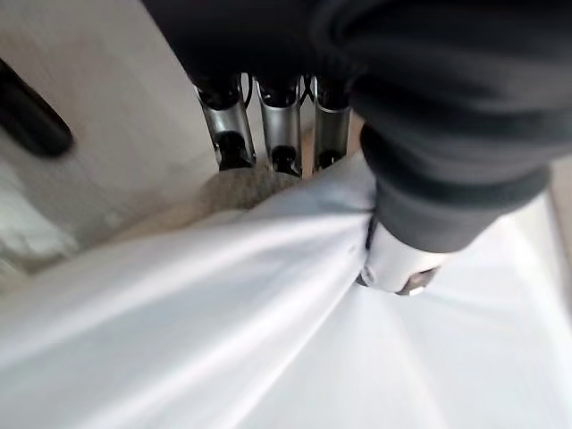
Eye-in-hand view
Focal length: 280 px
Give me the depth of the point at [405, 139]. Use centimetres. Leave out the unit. 7.5
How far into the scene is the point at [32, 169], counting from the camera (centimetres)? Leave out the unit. 52.9
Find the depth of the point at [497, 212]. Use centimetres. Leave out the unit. 9.0
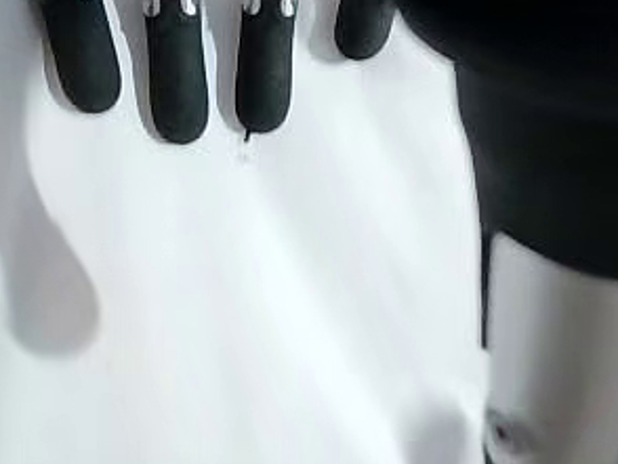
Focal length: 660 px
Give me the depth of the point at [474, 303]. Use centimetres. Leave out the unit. 21.8
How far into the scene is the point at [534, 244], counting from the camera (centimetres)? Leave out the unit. 7.7
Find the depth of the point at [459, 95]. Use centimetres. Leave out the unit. 7.3
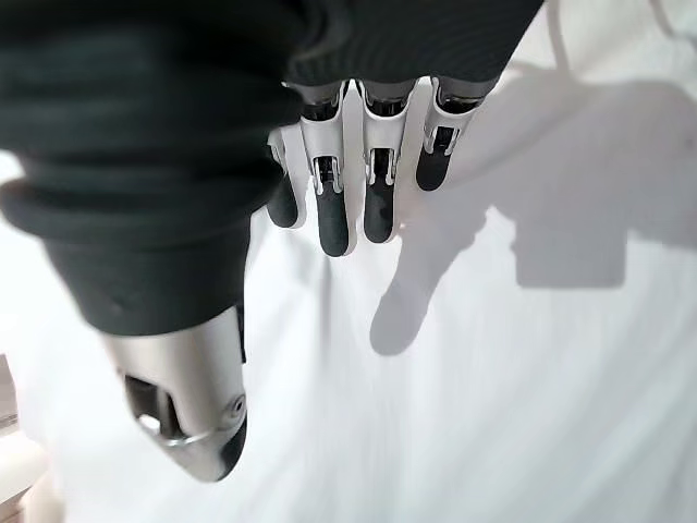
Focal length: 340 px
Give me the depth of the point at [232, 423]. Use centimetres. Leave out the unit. 8.2
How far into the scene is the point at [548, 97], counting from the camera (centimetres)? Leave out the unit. 18.2
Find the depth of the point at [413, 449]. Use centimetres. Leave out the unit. 19.7
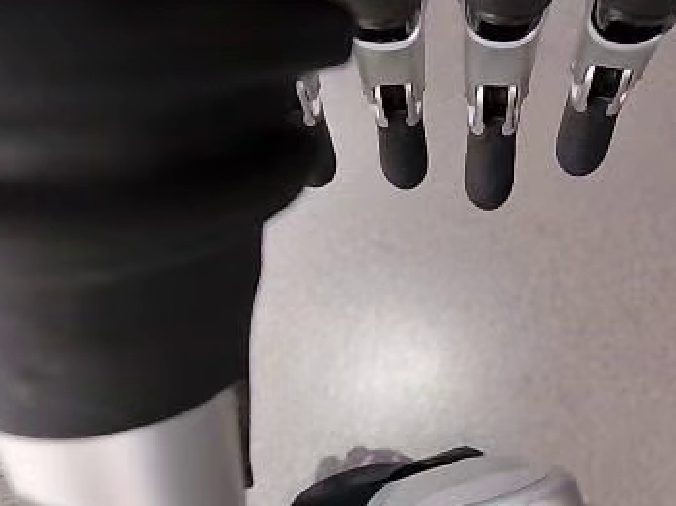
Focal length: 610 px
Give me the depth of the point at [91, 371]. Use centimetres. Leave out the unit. 9.6
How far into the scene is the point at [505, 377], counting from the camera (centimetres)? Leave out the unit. 60.3
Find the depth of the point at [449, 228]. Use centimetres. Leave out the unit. 64.9
